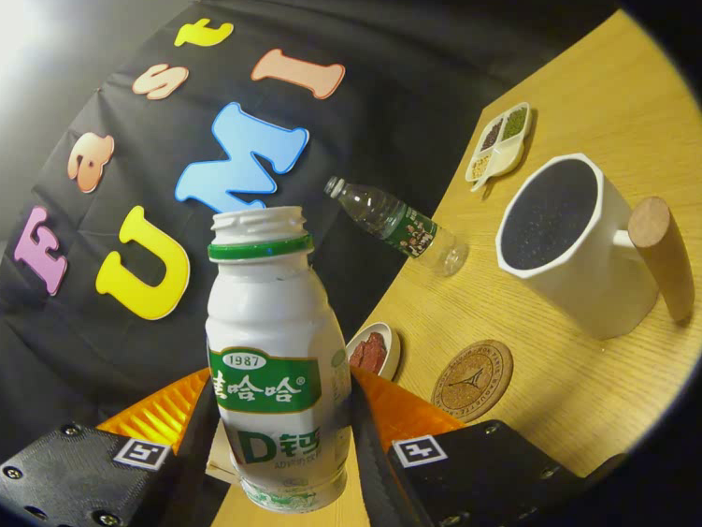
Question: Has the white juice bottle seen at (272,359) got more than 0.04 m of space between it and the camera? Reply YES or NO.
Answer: YES.

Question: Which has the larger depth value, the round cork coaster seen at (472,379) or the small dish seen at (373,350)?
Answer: The small dish is more distant.

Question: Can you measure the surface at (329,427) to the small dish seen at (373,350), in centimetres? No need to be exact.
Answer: It comes to 39 cm.

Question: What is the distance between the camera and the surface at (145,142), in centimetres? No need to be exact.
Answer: Close to 72 cm.

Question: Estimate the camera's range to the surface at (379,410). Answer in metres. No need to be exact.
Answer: Looks like 0.10 m.

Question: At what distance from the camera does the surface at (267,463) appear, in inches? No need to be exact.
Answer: I'd estimate 4 in.

